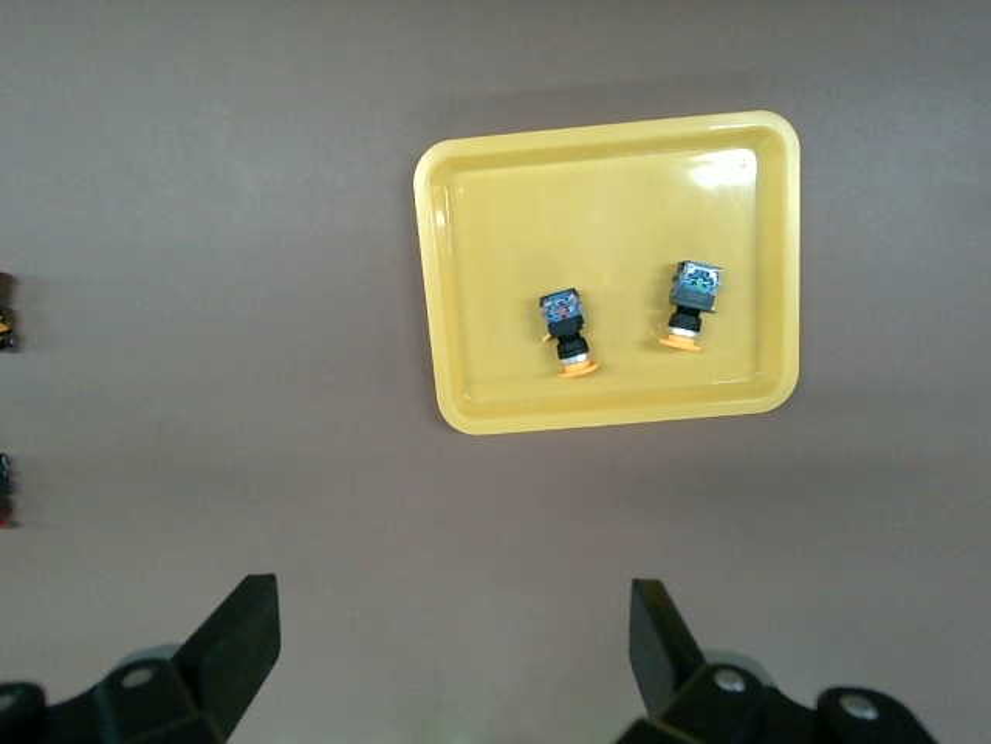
Question: Which way is the yellow tray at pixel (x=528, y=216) from the hand, and how far along each of the hand's axes? Measure in cm.
Answer: right 4 centimetres, up 16 centimetres and forward 41 centimetres

